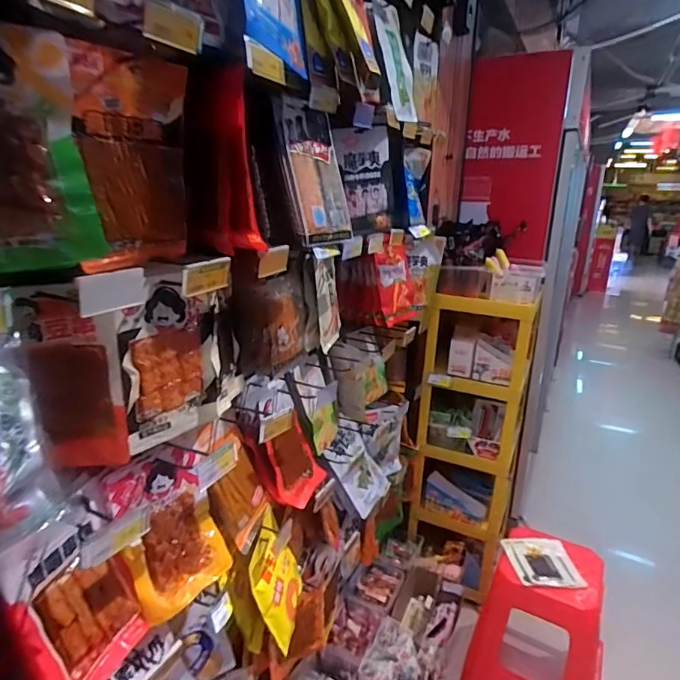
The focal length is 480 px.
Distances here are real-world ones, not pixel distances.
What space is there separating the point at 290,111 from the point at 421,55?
774mm

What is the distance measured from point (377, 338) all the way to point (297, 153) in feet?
2.953

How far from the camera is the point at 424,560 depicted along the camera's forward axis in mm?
1821

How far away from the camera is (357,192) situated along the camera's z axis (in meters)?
1.171

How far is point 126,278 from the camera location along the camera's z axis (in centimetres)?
53.1

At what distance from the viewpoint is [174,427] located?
76.4 cm

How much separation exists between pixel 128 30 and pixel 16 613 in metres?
0.730

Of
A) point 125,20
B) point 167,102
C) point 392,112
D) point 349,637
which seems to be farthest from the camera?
point 349,637

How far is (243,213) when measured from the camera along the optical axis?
0.720 metres

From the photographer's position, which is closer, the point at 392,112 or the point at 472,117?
the point at 392,112

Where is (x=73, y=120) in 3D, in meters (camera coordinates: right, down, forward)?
(-0.307, -0.252, 0.546)

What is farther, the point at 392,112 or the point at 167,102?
the point at 392,112

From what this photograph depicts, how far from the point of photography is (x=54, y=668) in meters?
0.616

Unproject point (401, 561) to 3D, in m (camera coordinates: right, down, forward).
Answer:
(0.240, 0.871, 1.873)

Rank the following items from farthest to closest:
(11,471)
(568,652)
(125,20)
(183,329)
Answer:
(568,652), (183,329), (125,20), (11,471)

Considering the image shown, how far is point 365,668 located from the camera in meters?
1.385

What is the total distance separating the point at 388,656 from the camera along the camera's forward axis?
1.421 m

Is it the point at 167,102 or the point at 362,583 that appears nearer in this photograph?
the point at 167,102

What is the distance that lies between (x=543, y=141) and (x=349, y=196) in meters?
1.133

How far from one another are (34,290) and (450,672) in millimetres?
1764

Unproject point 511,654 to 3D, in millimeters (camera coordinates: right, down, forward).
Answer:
(539, 991, 1497)

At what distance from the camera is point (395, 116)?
3.675ft

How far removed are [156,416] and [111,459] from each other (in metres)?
0.087
